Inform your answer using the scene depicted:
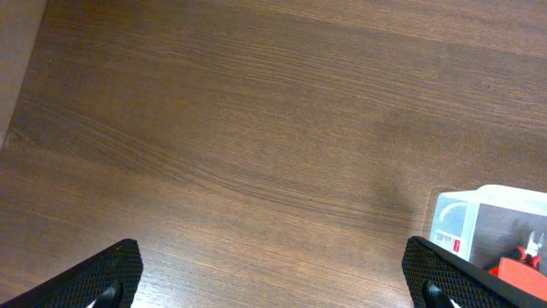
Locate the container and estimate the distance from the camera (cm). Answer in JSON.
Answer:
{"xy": [491, 217], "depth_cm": 35.0}

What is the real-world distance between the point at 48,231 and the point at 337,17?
0.531 meters

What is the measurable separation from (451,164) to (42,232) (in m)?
0.592

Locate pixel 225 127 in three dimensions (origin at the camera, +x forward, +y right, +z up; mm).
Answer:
(399, -71, 40)

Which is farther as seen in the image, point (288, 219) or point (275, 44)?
point (275, 44)

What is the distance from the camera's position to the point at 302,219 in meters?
0.375

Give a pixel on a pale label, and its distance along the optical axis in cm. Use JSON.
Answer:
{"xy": [450, 230], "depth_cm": 29.8}

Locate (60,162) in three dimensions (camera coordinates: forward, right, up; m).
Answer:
(0.420, -0.327, -0.013)

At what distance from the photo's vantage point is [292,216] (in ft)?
1.236

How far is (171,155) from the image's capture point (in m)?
0.403

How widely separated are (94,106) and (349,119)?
1.258 feet

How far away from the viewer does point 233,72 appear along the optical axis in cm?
40.7

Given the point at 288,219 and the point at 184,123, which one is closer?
the point at 288,219

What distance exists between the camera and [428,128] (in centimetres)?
37.1

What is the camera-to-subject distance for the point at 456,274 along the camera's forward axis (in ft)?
0.227

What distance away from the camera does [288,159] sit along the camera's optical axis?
385 millimetres

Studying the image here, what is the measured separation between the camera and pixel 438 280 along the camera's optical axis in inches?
3.01

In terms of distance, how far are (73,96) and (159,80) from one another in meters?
0.142
